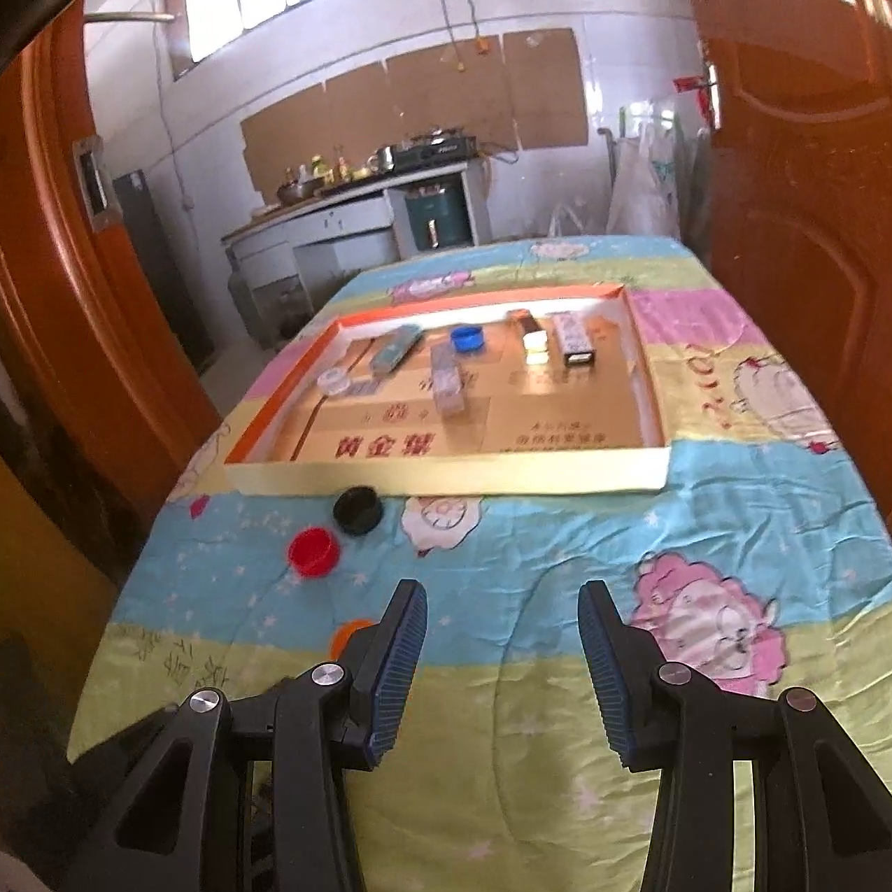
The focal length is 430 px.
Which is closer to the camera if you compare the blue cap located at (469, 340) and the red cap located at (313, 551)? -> Closer: the red cap
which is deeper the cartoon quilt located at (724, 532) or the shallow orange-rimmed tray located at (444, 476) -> I'd go with the shallow orange-rimmed tray.
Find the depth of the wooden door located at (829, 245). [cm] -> Roughly 44.9 cm from the viewpoint.
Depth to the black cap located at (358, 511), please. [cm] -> Roughly 24.5 cm.
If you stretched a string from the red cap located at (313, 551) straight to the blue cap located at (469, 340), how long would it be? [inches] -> Close to 8.7 in.
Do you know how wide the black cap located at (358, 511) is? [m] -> About 0.032 m across.
